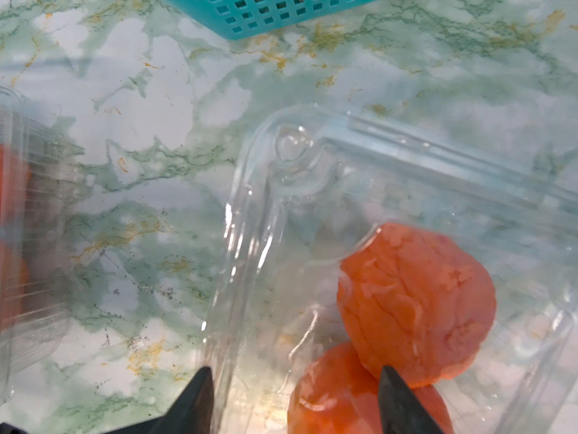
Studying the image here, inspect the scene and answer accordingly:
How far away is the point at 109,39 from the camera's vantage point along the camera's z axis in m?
0.239

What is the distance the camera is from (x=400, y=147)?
8.03 inches

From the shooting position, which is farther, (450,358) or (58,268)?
(58,268)

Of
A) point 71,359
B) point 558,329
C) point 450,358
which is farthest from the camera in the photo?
point 71,359

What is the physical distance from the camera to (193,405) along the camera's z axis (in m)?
0.080

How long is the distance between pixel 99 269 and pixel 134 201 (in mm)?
53

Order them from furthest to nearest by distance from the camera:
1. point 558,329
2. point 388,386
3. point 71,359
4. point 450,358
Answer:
1. point 71,359
2. point 558,329
3. point 450,358
4. point 388,386

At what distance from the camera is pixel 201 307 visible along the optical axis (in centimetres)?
21.5

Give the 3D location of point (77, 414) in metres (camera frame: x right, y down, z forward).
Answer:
(-0.150, 0.131, 0.223)

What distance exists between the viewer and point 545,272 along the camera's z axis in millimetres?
188

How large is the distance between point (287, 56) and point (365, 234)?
0.423 ft

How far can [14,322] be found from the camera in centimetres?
21.2

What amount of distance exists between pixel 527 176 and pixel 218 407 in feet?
0.792

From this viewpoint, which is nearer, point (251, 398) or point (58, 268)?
point (251, 398)

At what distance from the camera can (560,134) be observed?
192 millimetres

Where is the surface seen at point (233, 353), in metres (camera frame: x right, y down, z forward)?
(-0.037, 0.085, 0.210)

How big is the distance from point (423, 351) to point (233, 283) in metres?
0.125

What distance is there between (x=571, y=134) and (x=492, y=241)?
0.078 m

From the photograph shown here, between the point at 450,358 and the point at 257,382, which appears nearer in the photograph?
the point at 450,358

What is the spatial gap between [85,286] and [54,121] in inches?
4.89

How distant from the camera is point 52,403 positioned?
0.743 feet

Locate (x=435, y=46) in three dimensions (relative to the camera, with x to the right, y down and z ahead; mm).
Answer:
(98, -106, 205)

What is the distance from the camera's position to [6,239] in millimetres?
208
